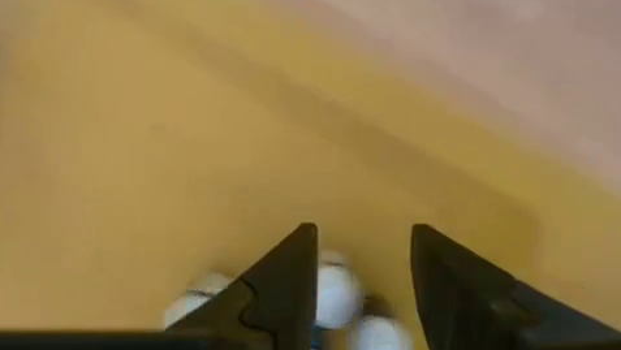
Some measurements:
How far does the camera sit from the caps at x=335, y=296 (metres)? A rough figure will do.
The range from the camera to the caps at x=335, y=296 is 0.16 metres.
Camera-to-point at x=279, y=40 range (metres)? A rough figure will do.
By my estimate, the point at x=279, y=40 is 0.17 metres from the camera.
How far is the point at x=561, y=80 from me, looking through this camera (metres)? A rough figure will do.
The estimated depth of the point at x=561, y=80 from the camera is 0.16 metres.
